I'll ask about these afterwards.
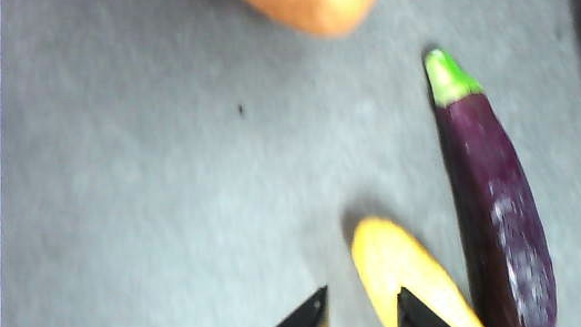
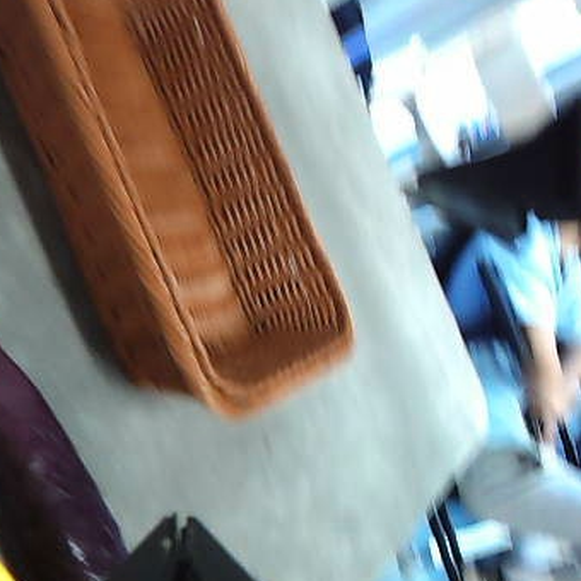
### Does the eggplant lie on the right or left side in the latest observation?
left

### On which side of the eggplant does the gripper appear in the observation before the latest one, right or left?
left

